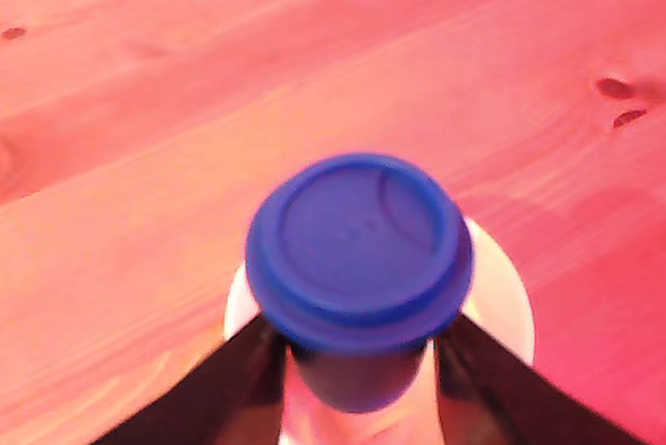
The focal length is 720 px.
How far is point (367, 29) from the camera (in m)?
0.355
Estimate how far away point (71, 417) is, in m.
0.253
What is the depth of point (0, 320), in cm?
27.4
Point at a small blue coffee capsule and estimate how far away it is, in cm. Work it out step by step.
Pixel: (359, 257)
Edge pixels: (276, 329), (460, 217)
Size in the image = √((460 - 276)² + (329 - 217)²) = 215 px
Real size ≈ 2.9 cm
Distance from the camera = focal length · real size / size in the image = 720 · 2.9 / 215 = 9.7 cm
